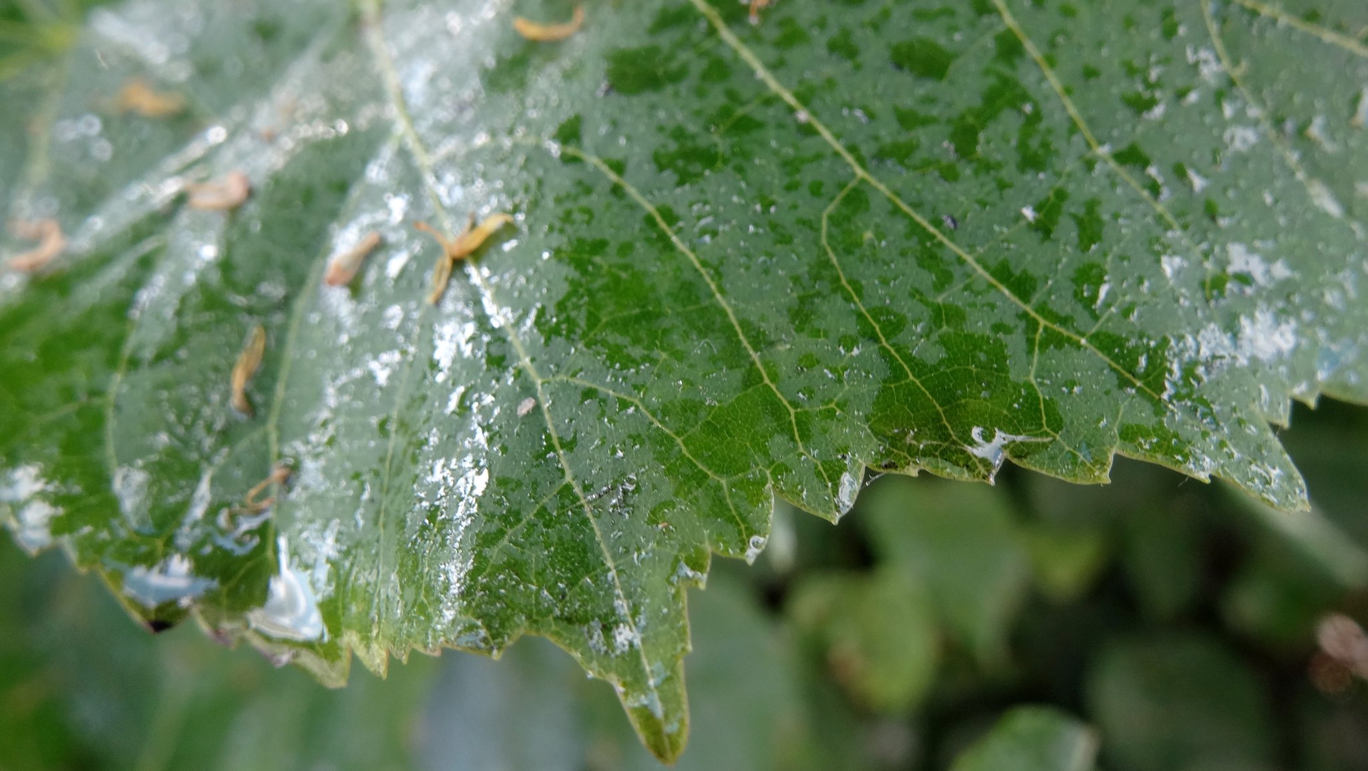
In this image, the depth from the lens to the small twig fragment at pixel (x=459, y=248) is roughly 7.4 centimetres.
